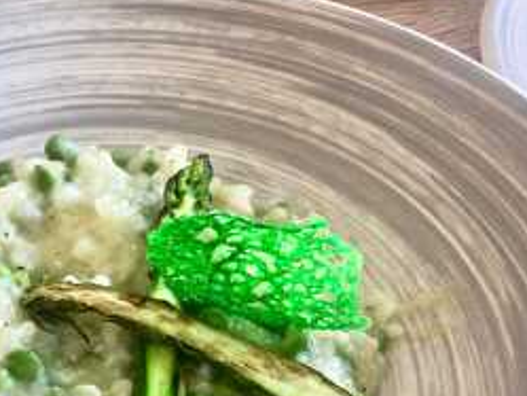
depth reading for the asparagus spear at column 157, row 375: 16.9 in
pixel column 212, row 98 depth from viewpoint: 20.5 in
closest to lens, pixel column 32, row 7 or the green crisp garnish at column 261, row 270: the green crisp garnish at column 261, row 270
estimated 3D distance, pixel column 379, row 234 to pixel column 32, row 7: 5.0 in
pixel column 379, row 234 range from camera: 19.2 in
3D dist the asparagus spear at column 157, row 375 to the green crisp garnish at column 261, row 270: 1.4 in
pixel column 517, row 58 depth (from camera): 21.2 in
